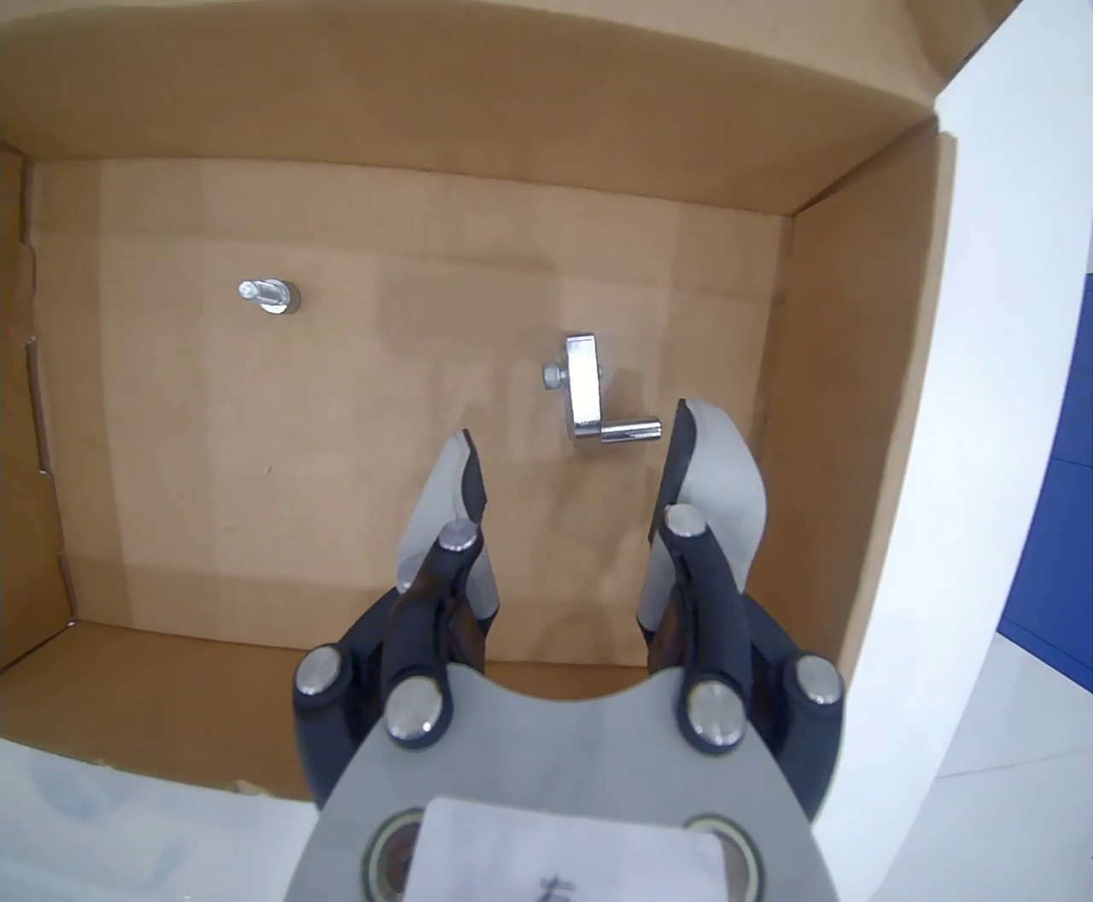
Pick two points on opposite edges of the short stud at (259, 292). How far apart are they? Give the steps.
Physical span ≈ 2.0 cm
Edge pixels: (238, 288), (300, 302)
Apparent span = sqrt((300 - 238)^2 + (302 - 288)^2) = 64 px
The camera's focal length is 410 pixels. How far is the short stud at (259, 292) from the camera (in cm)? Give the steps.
Depth = focal length * physical span / apparent span = 410 * 2.0 / 64 = 12.8 cm
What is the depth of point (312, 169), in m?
0.14
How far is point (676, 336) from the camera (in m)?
0.16
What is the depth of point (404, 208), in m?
0.15
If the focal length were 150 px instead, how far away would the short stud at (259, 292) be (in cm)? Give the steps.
Depth = focal length * physical span / apparent span = 150 * 2.0 / 64 = 4.7 cm
